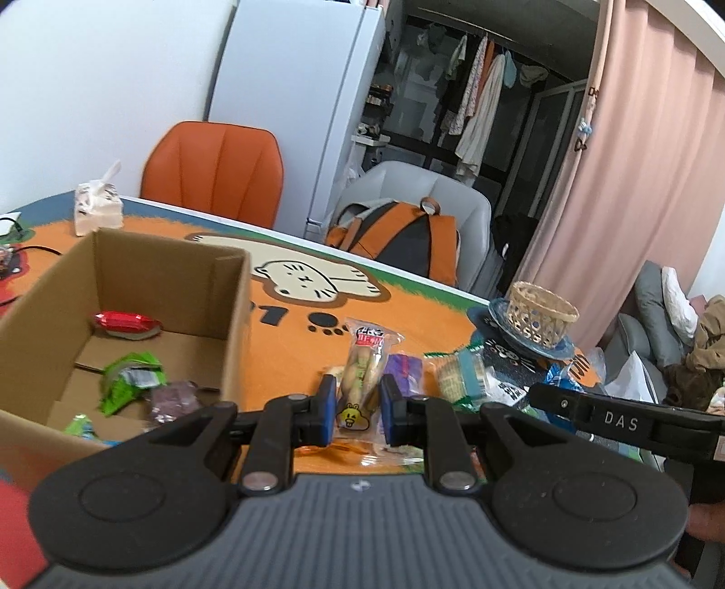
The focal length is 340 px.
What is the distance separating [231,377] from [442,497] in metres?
0.13

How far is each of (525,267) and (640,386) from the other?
2.780 ft

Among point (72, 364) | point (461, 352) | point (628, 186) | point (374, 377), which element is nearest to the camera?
point (374, 377)

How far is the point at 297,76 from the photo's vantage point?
0.95 meters

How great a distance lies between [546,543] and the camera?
0.126 ft

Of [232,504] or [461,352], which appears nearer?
[232,504]

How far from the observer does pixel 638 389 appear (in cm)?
103.9

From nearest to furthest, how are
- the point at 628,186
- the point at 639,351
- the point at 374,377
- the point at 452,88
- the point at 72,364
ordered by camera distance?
the point at 374,377
the point at 72,364
the point at 628,186
the point at 639,351
the point at 452,88

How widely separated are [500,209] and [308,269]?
3007 millimetres

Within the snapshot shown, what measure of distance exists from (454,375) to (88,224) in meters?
0.57

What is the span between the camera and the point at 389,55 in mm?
1975

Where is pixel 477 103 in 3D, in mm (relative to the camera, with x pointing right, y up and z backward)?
(879, 1478, -2093)

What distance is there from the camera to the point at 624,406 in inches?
4.88

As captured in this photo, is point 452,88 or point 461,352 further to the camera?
point 452,88

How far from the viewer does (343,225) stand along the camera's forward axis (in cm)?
92.0

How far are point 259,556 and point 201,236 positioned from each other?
1.815ft

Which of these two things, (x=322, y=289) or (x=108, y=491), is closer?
(x=108, y=491)

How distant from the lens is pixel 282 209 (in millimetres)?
1176

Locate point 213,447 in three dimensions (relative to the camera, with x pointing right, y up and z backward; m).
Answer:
(-0.035, -0.035, -0.070)

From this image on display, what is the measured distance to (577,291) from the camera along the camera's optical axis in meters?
1.58

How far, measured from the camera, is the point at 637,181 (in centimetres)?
126.4

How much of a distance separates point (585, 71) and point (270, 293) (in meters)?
3.23

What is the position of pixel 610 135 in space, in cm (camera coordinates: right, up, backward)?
(126.0, 83.8, -119.0)
